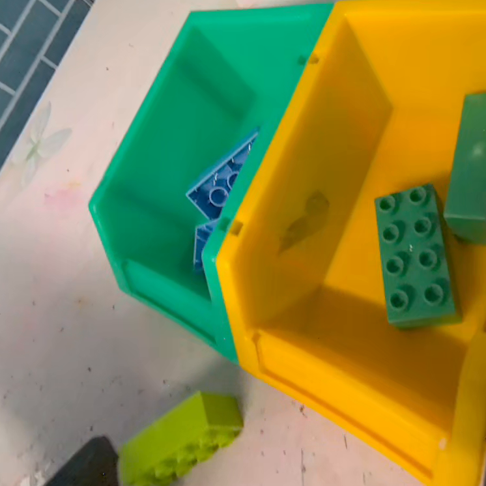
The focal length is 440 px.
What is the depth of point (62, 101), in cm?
54.3
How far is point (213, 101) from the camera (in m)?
0.32
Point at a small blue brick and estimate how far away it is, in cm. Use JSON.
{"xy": [208, 193], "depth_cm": 30.4}
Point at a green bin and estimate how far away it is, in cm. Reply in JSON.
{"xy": [226, 81], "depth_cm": 32.6}
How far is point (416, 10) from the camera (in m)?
0.20
